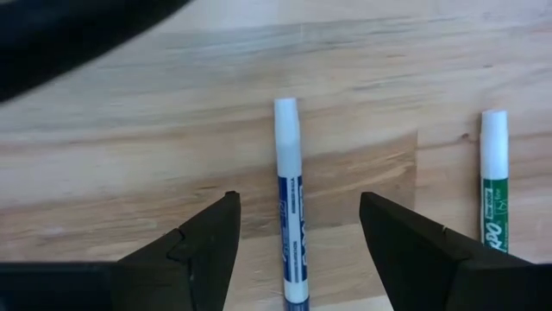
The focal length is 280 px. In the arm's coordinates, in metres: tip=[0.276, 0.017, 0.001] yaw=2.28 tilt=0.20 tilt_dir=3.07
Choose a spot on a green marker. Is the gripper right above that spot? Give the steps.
Green marker: pixel (494, 194)
Spot straight below the gripper: (301, 202)
Offset right in the image ≈ 0.089 m
Offset up in the image ≈ -0.002 m
Image right, in the arm's axes = (cos(yaw), sin(yaw)) = (cos(2.28), sin(2.28)) = (-0.651, 0.759)
Image up, in the arm's axes = (-sin(yaw), cos(yaw)) = (-0.759, -0.651)
Move = offset right × image right + offset up × image up = 0.089 × (-0.651, 0.759) + (-0.002) × (-0.759, -0.651) = (-0.056, 0.069) m
Target = tip + move = (0.276, 0.017) + (-0.056, 0.069) = (0.220, 0.086) m
Length of the move = √((-0.056)² + 0.069²) = 0.089 m
Lined up (within 0.02 m)? 0.089 ≥ 0.02, so no
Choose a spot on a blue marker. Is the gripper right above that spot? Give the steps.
Blue marker: pixel (291, 250)
Spot straight below the gripper: (301, 202)
Offset right in the image ≈ -0.004 m
Offset up in the image ≈ -0.022 m
Image right, in the arm's axes = (cos(yaw), sin(yaw)) = (cos(2.28), sin(2.28)) = (-0.651, 0.759)
Image up, in the arm's axes = (-sin(yaw), cos(yaw)) = (-0.759, -0.651)
Move = offset right × image right + offset up × image up = -0.004 × (-0.651, 0.759) + (-0.022) × (-0.759, -0.651) = (0.019, 0.011) m
Target = tip + move = (0.276, 0.017) + (0.019, 0.011) = (0.295, 0.028) m
Length of the move = √(0.019² + 0.011²) = 0.022 m
Lined up (within 0.02 m)? 0.022 ≥ 0.02, so no
